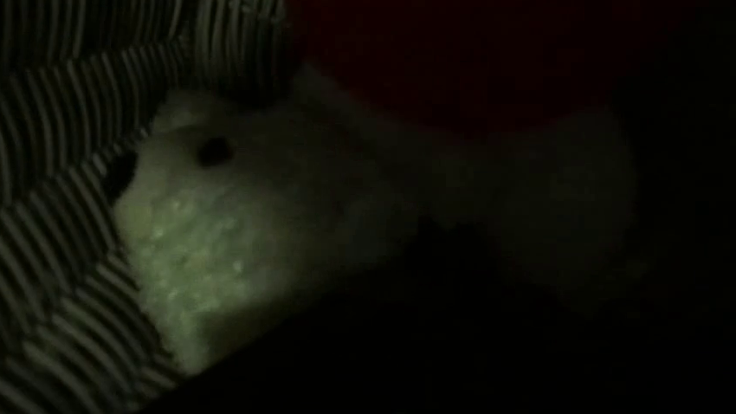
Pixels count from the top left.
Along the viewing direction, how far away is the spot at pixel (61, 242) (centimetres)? 16 cm
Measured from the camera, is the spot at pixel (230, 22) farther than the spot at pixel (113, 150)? yes
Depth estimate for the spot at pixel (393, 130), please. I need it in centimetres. 17 cm
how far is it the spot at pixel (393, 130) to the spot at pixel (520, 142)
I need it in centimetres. 3 cm
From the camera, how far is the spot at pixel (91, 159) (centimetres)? 17 cm
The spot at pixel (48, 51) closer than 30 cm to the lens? yes
